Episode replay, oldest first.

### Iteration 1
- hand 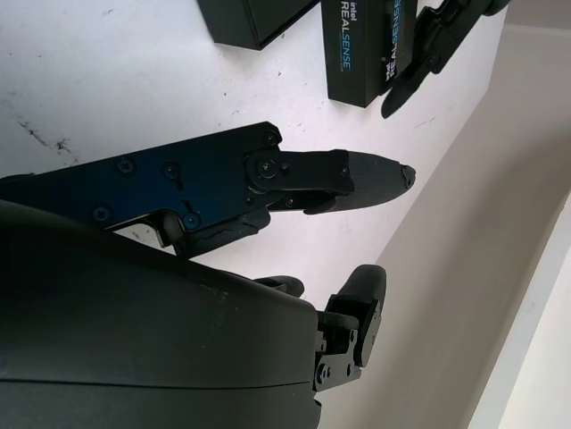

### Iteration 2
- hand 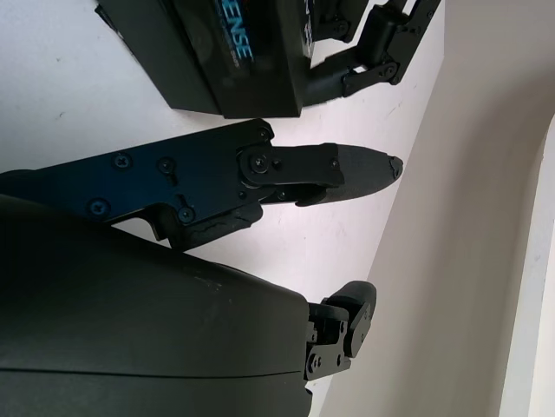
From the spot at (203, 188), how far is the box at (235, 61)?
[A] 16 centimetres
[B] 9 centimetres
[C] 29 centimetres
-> [B]
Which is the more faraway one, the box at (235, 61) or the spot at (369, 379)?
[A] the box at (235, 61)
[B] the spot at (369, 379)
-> [B]
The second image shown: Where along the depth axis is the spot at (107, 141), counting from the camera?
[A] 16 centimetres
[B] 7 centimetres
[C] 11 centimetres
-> [A]
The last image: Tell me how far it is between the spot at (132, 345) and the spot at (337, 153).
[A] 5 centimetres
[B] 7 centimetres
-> [B]
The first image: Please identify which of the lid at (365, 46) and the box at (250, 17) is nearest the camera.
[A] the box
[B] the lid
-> [A]
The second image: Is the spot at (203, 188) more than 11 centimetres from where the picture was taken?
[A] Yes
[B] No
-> [B]
